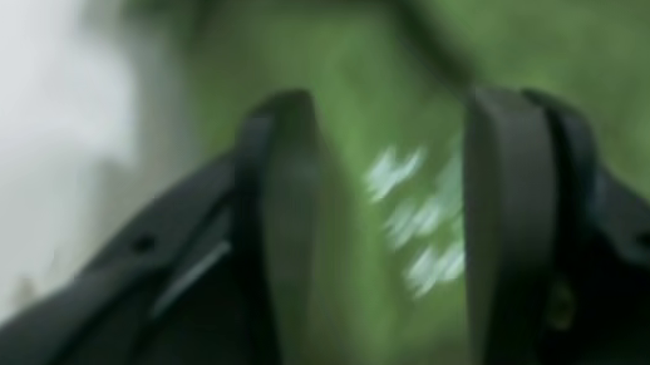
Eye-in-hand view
Input: What depth does the camera see the point at column 590, row 223 at (inches)?
Output: The camera sees the point at column 590, row 223 at a depth of 3.3 inches.
Input: What's the depth of the point at column 639, row 306 in this frame (inches)?
Output: The distance between the lens and the point at column 639, row 306 is 3.0 inches.
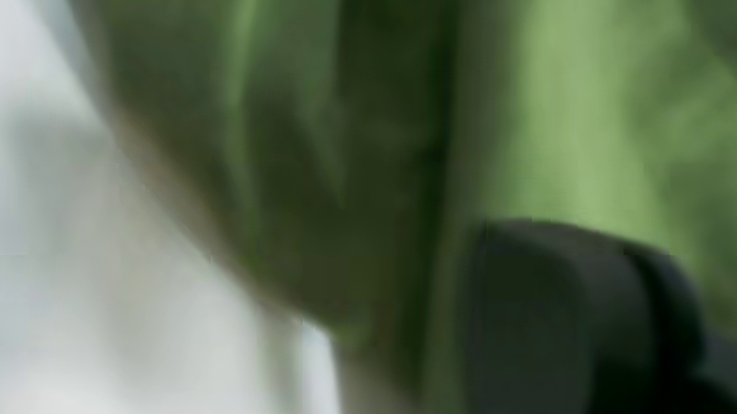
Input: What depth does the camera see the point at column 13, row 125 at (inches)?
Output: The camera sees the point at column 13, row 125 at a depth of 5.9 inches.
Input: What's the depth of the point at column 615, row 373 in this frame (inches)?
Output: The distance between the lens and the point at column 615, row 373 is 3.0 inches.
